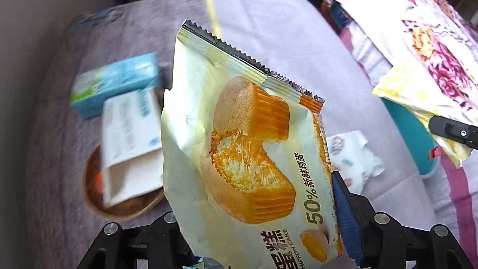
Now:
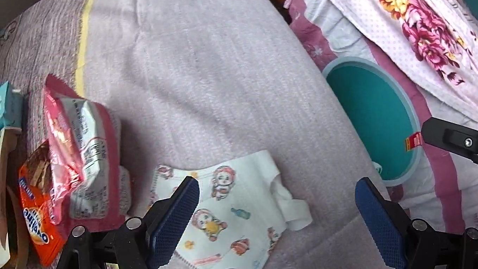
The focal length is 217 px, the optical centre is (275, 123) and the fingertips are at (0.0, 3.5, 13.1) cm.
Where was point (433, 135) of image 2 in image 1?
[437, 127]
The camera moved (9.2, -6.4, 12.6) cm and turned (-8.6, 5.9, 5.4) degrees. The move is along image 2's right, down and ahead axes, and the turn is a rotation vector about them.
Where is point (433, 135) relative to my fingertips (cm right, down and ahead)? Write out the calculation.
Match in image 1: (437, 127)
Lens distortion: too large to triangulate
Depth ≈ 12.0 cm
Right of the camera ≈ 10.9 cm
Down from the camera ≈ 0.9 cm
Offset = (right, down, depth) - fingertips = (10.9, 0.9, 12.0) - (0.0, 3.5, 13.1) = (10.9, -2.6, -1.1) cm
Between the fingers? no
